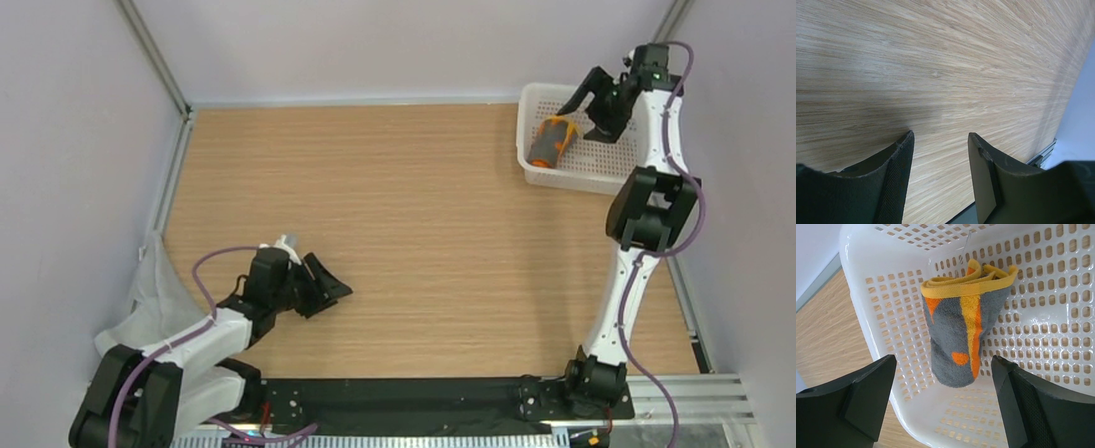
How far do I need to slide sideways to line up with the white perforated basket at pixel (885, 313)? left 0.072 meters
What's the depth of the white perforated basket at pixel (885, 313) in this frame? 0.223 meters
